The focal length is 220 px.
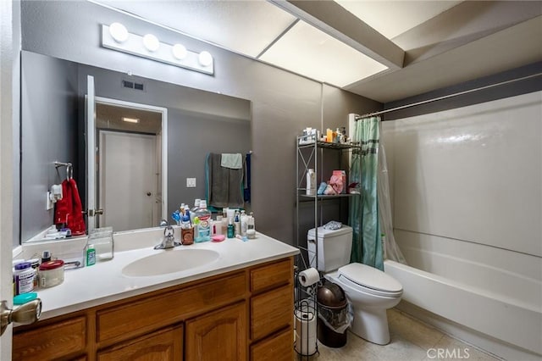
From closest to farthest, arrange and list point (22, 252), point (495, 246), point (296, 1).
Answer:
point (22, 252) → point (296, 1) → point (495, 246)

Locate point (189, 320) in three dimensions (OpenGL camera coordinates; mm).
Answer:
(-346, -593, -920)

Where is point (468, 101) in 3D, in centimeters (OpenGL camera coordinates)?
(196, 78, -215)

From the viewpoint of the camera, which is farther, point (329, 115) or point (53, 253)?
point (329, 115)

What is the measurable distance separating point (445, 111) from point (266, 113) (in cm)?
187

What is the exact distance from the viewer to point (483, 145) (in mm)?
2004

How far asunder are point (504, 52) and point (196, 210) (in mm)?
2531

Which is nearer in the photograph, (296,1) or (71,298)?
(71,298)

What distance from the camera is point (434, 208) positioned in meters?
2.31

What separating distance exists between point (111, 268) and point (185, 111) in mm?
991

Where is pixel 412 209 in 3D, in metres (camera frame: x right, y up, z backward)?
(1.60, -0.33, -2.47)

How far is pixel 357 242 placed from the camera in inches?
85.9

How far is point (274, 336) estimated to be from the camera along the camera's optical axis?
1171 millimetres

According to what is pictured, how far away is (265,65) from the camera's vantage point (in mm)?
1791

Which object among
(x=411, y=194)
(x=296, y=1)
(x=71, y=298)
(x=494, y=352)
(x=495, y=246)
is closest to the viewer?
(x=71, y=298)

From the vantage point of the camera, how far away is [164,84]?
138 centimetres

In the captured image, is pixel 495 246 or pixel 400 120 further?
pixel 400 120

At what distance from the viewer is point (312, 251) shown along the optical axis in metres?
1.88

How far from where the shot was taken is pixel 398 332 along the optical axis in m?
1.76

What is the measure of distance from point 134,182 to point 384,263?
2.14m

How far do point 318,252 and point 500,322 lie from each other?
1.25 metres

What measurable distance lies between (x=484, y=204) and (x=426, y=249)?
2.29 ft

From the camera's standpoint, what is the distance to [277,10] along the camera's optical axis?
1310mm
